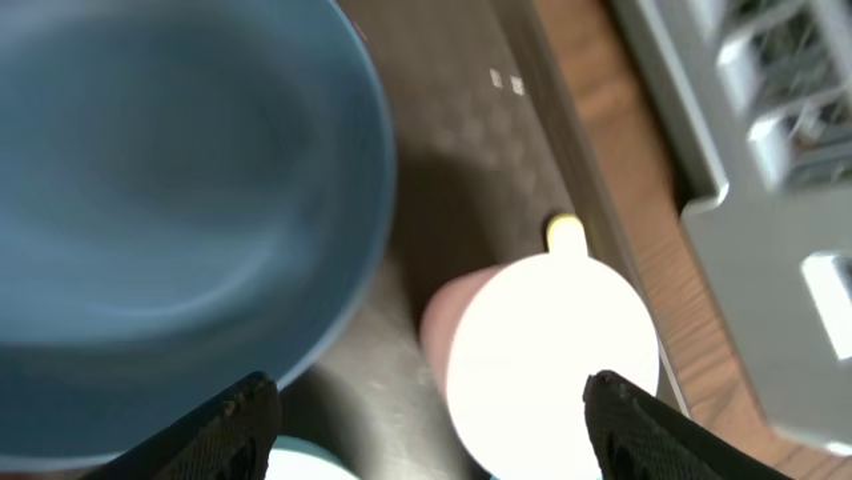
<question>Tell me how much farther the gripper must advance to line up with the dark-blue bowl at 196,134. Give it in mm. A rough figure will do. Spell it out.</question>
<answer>one hundred twenty-six millimetres</answer>
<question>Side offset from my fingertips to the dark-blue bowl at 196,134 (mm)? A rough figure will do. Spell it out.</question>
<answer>left by one hundred six millimetres</answer>
